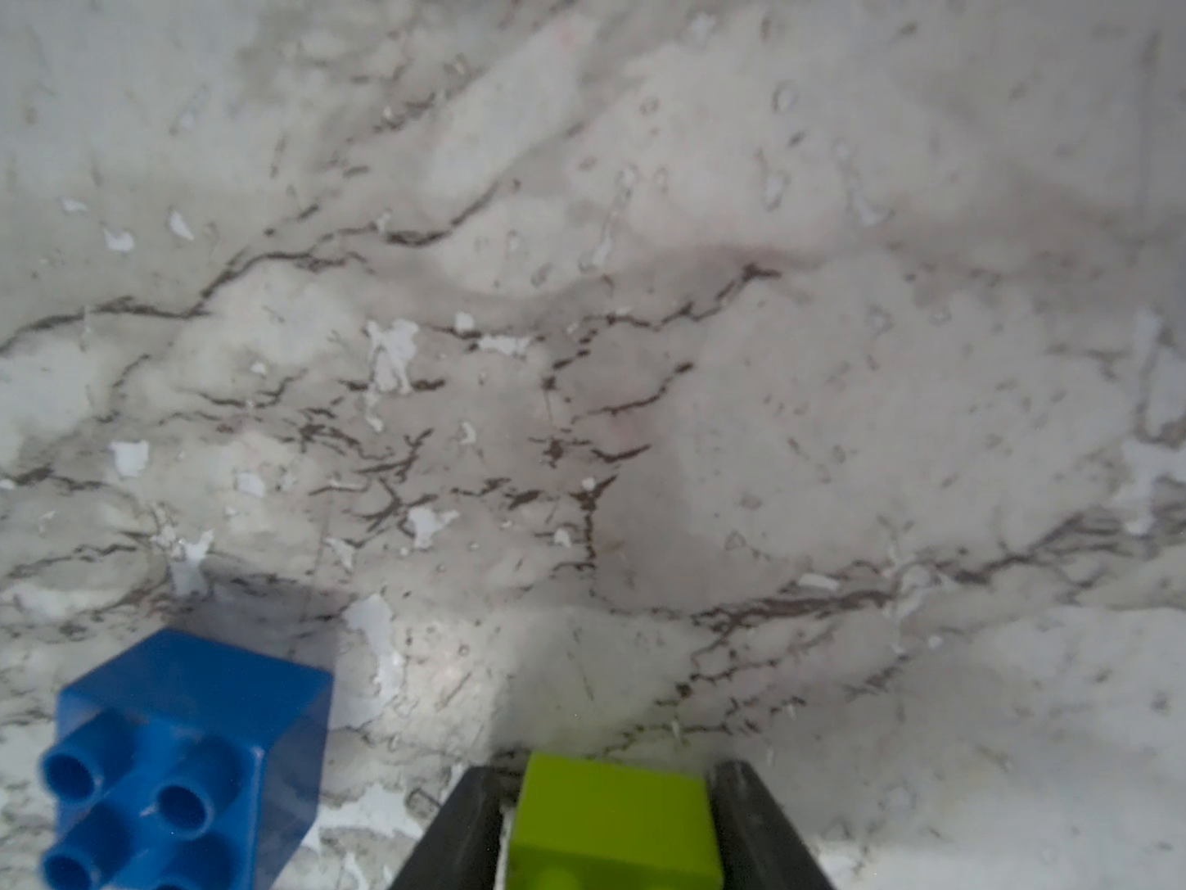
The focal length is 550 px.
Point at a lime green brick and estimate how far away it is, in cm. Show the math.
Location: (613, 854)
Edge pixels: (507, 866), (720, 888)
Span in the image = √((720 - 507)² + (888 - 866)²) = 214 px
Real span ≈ 3.0 cm
Depth = focal length × real span / span in the image = 550 × 3.0 / 214 = 7.7 cm
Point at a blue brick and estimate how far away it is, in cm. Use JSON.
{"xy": [182, 765], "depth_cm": 7.8}
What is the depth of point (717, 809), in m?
0.09
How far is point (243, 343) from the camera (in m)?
0.09
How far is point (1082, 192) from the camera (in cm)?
7.5
